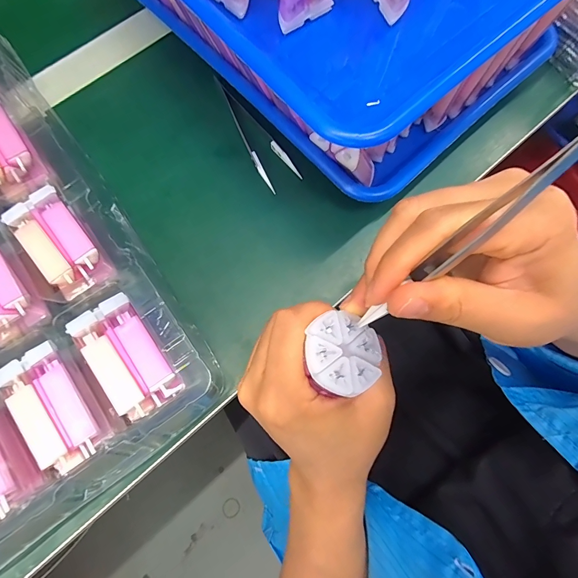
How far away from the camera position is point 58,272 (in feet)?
0.761

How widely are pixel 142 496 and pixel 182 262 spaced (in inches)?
34.63

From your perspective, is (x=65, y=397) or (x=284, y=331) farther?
(x=65, y=397)

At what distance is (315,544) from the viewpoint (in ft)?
0.674

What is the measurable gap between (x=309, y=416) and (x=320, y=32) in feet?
0.803

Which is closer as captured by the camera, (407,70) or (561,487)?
(561,487)

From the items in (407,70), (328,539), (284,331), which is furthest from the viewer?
(407,70)

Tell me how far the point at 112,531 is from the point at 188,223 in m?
0.972

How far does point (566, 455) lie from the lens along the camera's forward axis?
18.8 cm

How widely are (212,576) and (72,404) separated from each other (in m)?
0.937

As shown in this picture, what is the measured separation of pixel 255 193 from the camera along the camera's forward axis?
29.0cm

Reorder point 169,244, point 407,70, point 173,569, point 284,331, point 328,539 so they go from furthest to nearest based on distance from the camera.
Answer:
point 173,569
point 169,244
point 407,70
point 328,539
point 284,331

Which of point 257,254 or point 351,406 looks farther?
point 257,254

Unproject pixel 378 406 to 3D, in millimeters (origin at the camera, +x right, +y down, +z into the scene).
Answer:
(45, 59, 176)

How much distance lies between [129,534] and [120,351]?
944mm

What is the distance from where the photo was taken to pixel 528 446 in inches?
8.10

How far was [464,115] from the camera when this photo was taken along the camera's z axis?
0.973 feet

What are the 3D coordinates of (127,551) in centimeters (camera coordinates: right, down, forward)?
(-41.0, 66.4, 88.7)

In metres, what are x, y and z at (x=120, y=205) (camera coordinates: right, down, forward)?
(-0.138, -0.069, 0.287)

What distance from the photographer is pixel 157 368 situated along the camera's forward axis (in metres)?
0.215

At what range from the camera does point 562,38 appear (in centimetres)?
30.8

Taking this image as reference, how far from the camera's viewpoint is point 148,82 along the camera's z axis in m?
0.304

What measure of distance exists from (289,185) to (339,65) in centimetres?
9.1
